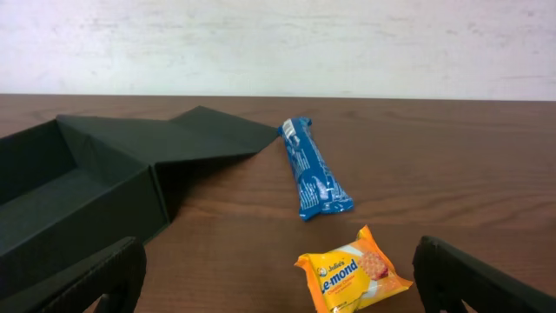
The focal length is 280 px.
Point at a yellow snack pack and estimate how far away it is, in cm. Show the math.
Location: (354, 279)
Edge pixels: (310, 292), (387, 257)
Apparent size = √((387 − 310)² + (292 − 257)²) = 85 px
Real size ≈ 7.5 cm
Depth = focal length × real size / apparent size = 280 × 7.5 / 85 = 24.7 cm
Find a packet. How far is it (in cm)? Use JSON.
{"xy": [325, 199], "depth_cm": 29.9}
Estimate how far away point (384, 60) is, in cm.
55.8
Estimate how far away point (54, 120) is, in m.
0.35
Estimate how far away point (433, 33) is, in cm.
52.5
